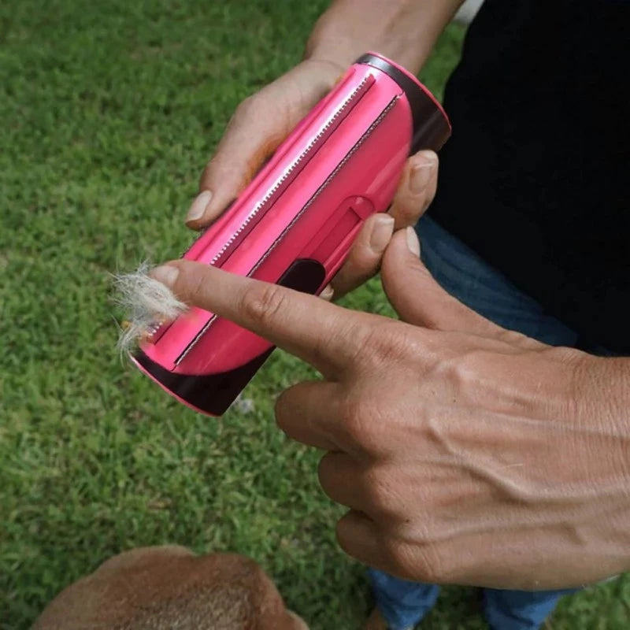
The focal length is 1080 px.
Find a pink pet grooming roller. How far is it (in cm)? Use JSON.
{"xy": [296, 223], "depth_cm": 42.8}
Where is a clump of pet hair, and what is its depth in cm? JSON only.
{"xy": [143, 305], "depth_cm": 41.5}
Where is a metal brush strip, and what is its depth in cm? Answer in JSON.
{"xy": [300, 212], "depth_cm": 42.8}
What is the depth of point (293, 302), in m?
0.384
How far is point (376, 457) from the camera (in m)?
0.375
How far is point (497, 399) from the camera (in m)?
0.371
